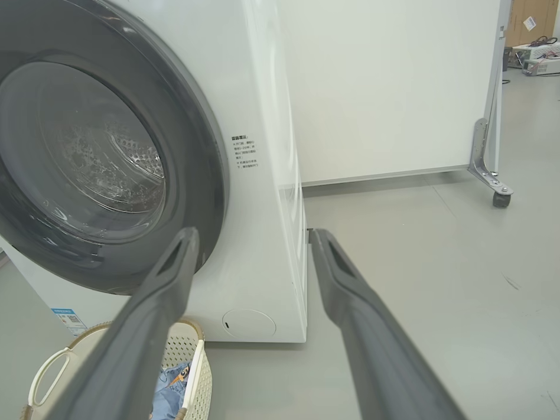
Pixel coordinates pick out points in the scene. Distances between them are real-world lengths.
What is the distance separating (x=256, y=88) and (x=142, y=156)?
0.643 feet

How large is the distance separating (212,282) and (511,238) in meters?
0.740

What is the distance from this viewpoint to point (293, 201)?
1.867 feet

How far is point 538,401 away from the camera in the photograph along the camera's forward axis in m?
0.468

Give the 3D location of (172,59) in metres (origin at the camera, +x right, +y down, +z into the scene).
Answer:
(-0.113, -0.159, 0.293)

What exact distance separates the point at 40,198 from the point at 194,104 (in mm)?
346

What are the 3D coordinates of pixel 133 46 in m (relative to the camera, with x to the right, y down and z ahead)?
(-0.148, -0.165, 0.275)

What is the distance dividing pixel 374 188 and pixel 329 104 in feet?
1.170

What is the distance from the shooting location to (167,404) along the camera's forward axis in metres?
0.422

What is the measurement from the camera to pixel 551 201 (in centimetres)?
88.0

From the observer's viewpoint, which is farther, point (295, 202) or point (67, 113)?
point (295, 202)

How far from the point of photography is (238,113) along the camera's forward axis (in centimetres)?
33.6

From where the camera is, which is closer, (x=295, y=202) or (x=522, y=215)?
(x=295, y=202)

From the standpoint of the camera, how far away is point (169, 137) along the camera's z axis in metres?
0.331

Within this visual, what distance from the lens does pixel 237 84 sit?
1.049 feet

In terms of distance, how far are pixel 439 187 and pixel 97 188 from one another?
39.65 inches

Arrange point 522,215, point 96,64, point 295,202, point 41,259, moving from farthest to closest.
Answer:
point 522,215, point 295,202, point 41,259, point 96,64

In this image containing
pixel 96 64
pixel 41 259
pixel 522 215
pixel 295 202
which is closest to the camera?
pixel 96 64

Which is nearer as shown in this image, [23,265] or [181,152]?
[181,152]

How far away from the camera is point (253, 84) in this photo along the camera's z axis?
1.050ft

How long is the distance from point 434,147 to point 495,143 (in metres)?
0.191

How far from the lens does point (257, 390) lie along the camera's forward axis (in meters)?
0.522

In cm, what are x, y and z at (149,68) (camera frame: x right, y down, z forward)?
(-13.5, -14.7, 28.5)
